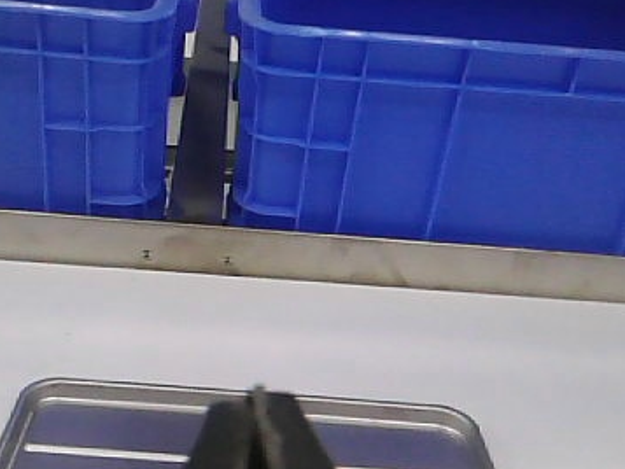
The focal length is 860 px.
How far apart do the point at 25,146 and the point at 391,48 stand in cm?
24.5

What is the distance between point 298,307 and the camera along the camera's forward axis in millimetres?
568

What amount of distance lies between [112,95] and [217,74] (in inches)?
12.96

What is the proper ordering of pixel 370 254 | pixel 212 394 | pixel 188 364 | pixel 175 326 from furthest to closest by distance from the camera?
1. pixel 370 254
2. pixel 175 326
3. pixel 188 364
4. pixel 212 394

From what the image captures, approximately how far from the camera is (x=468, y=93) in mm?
552

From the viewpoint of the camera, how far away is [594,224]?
2.016ft

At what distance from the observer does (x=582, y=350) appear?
0.56m

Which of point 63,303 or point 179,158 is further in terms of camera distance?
point 179,158

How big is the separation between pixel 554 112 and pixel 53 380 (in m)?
0.35

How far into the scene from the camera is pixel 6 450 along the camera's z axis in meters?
0.40

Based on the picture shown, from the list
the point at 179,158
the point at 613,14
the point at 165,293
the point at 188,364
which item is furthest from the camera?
the point at 613,14

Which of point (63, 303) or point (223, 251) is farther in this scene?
point (223, 251)

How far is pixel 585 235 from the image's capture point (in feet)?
2.04

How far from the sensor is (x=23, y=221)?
0.57m

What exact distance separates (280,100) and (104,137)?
11.9 cm

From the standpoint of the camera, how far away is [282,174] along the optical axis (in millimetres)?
582

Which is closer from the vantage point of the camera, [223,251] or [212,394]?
[212,394]

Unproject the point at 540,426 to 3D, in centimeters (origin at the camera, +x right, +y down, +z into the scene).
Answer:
(12.2, 10.3, 48.0)

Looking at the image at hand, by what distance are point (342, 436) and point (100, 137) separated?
0.25 meters

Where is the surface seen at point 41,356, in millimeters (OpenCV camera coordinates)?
(-154, 69, 481)

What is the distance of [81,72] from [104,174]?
0.241ft

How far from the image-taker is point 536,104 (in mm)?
560

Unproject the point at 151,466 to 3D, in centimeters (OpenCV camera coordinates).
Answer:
(-7.6, 11.0, 40.5)
